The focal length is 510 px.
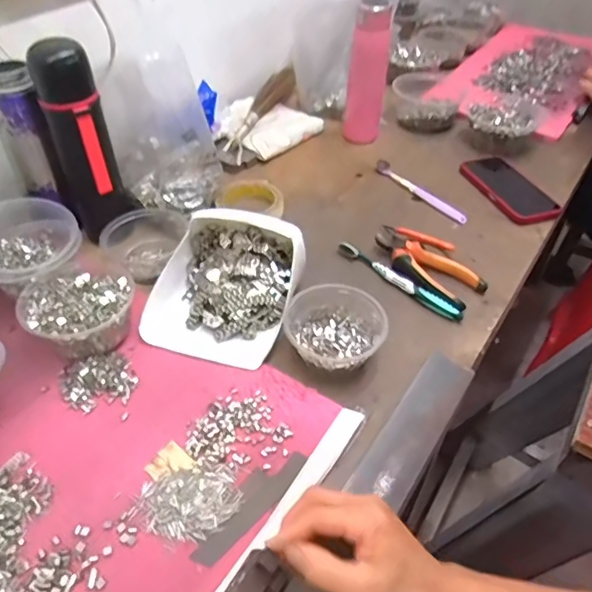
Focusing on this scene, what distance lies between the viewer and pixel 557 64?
3.629 feet

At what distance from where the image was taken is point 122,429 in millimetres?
484

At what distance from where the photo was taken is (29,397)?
1.668 feet

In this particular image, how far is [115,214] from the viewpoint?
0.70 m

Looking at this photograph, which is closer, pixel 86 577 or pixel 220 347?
pixel 86 577

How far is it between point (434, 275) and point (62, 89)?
1.568ft

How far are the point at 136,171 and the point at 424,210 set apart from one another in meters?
0.42

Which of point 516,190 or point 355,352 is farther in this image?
point 516,190

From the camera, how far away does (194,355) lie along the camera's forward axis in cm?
55.0

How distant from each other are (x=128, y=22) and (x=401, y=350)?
2.040 ft

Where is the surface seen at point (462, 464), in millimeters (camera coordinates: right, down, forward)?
(339, 342, 1049)

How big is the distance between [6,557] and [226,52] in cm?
93.9

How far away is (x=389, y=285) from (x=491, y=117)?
41.1cm

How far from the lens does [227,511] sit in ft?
1.41

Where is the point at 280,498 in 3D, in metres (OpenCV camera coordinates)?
(-0.013, 0.174, 0.441)

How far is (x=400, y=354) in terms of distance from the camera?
560mm

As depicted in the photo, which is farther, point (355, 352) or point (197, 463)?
point (355, 352)

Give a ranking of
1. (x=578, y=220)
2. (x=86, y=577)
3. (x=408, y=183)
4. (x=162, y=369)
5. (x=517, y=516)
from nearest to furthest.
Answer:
(x=86, y=577)
(x=162, y=369)
(x=517, y=516)
(x=408, y=183)
(x=578, y=220)

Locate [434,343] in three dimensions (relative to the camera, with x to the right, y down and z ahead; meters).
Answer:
(0.154, 0.053, 0.572)

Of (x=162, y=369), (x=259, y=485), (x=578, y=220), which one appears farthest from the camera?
(x=578, y=220)

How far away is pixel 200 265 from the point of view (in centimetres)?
61.8

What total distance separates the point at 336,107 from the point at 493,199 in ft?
1.14

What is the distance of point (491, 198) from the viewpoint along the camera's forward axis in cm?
77.2
